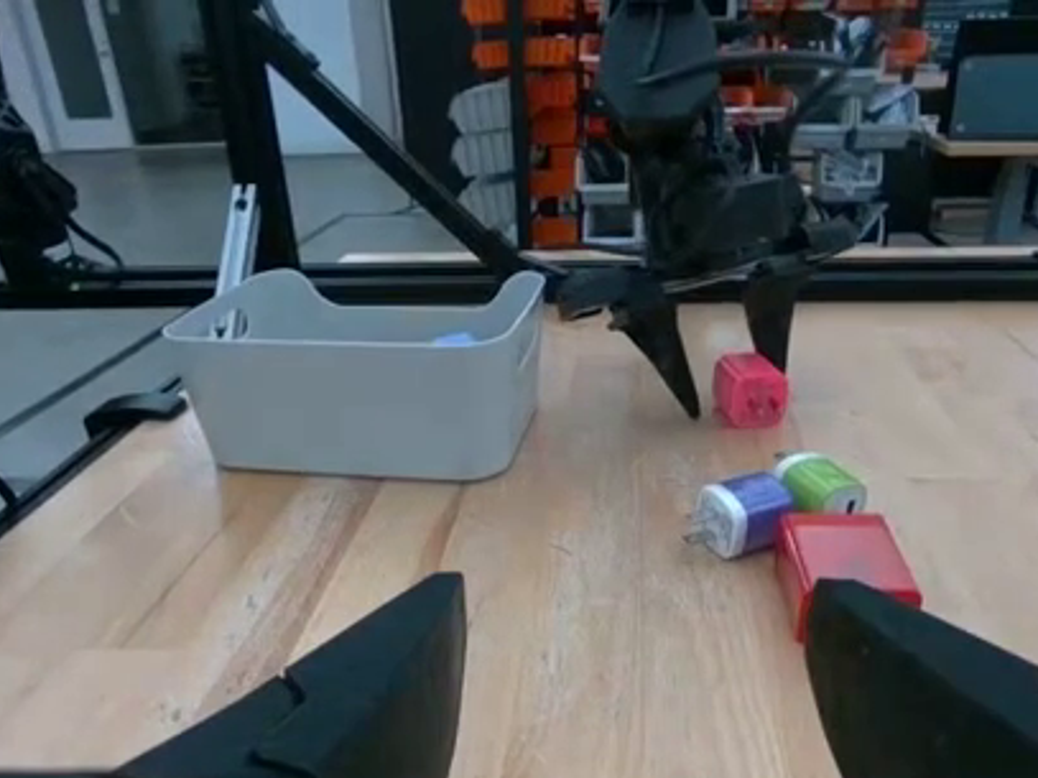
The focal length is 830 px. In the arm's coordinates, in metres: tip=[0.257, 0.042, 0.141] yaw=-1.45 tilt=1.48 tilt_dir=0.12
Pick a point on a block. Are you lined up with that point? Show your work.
Block: at (745, 386)
Spot straight below the gripper: below the picture
Gap right in the picture ≈ 0.100 m
Gap up in the picture ≈ 0.380 m
Picture right, in the arm's axes = (cos(yaw), sin(yaw)) = (cos(-1.45), sin(-1.45)) = (0.121, -0.993)
Picture up, in the arm's axes = (-sin(yaw), cos(yaw)) = (0.993, 0.121)
Move = gap right * picture right + gap up * picture up = 0.100 * (0.121, -0.993) + 0.380 * (0.993, 0.121) = (0.389, -0.053) m
New position = tip + move = (0.257, 0.042) + (0.389, -0.053) = (0.646, -0.011) m
Distance to move = sqrt(0.389^2 + (-0.053)^2) = 0.393 m
Lined up (within 0.02 m)? 0.393 >= 0.02, so no
